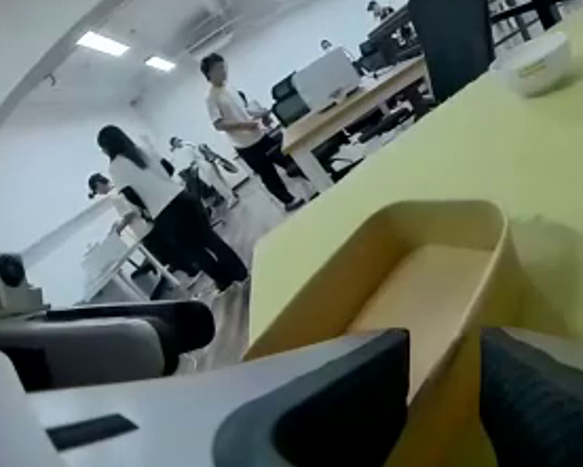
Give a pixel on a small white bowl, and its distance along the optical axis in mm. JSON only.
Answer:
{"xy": [533, 66], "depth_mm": 218}

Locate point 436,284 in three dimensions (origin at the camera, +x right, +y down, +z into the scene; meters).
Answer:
(0.082, 0.033, 0.177)

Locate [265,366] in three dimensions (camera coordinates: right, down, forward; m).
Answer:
(-0.008, 0.035, 0.090)

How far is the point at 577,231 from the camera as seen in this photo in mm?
123

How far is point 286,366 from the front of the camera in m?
0.090

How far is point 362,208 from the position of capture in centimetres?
34.9

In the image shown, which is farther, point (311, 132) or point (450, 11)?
point (311, 132)

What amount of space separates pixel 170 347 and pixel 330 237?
241 mm

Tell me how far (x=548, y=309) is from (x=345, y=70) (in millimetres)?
1684

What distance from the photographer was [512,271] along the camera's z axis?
11.8 cm

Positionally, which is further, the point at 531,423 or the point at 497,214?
the point at 497,214

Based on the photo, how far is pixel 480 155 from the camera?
0.252 metres

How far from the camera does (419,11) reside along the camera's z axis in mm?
900

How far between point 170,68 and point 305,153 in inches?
195.25

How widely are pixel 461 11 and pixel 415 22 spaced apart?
31.5 cm

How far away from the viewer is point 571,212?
0.435 feet

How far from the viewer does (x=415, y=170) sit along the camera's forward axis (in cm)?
32.8

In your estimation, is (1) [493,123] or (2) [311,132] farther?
(2) [311,132]
